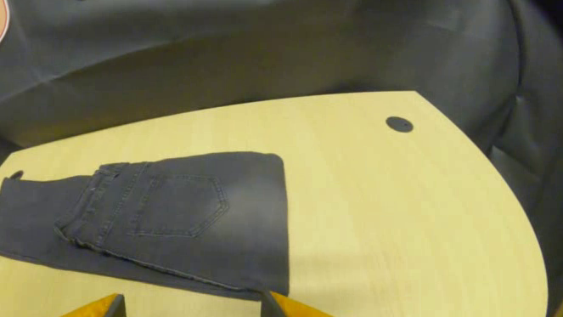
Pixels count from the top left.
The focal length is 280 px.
Could you estimate how much farther the spot at pixel (44, 75) is from the camera than the spot at pixel (260, 175)?
A: 3.8 cm B: 6.4 cm C: 18.5 cm D: 10.9 cm
B
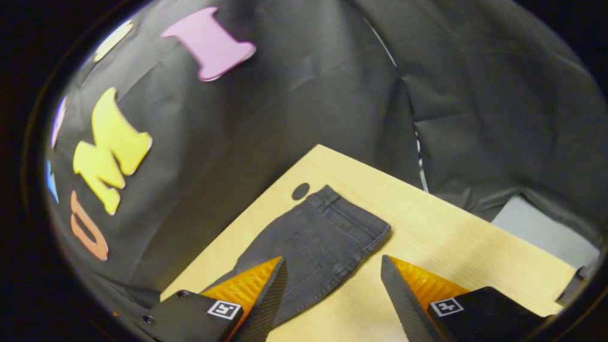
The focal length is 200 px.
Could you estimate how much farther the spot at pixel (360, 147) is from the camera than the spot at pixel (267, 88)?
A: 33.4 cm B: 20.6 cm C: 54.0 cm D: 12.8 cm
D
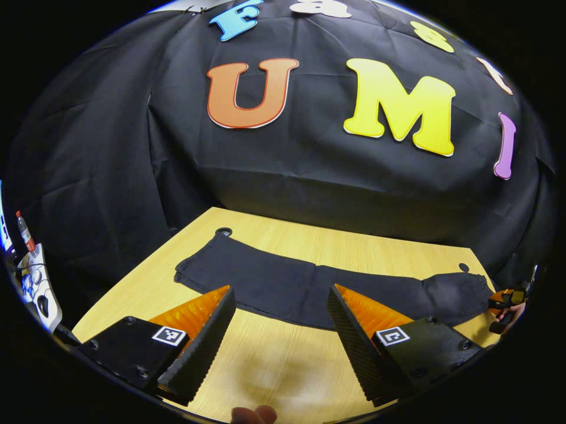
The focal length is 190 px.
Could you estimate how much farther the spot at pixel (397, 221) is from the camera than the spot at pixel (415, 307)?
A: 14.2 cm B: 24.5 cm
B
